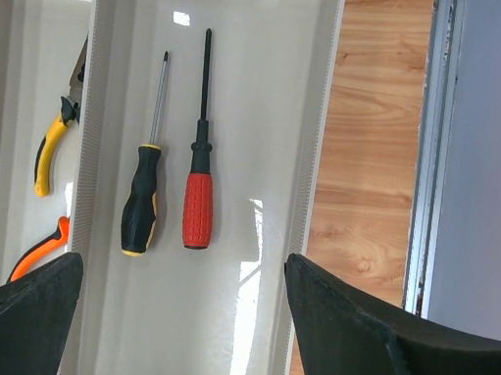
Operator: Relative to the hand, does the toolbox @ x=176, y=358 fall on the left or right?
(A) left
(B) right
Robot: A
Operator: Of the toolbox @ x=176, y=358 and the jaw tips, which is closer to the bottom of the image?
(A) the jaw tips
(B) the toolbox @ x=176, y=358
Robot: B
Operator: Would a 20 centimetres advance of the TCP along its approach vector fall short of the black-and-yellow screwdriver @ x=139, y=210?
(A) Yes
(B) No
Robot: B
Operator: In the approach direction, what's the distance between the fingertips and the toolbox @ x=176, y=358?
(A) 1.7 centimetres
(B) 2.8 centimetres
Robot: B
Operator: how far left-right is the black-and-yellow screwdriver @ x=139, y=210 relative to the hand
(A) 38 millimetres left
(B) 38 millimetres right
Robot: A
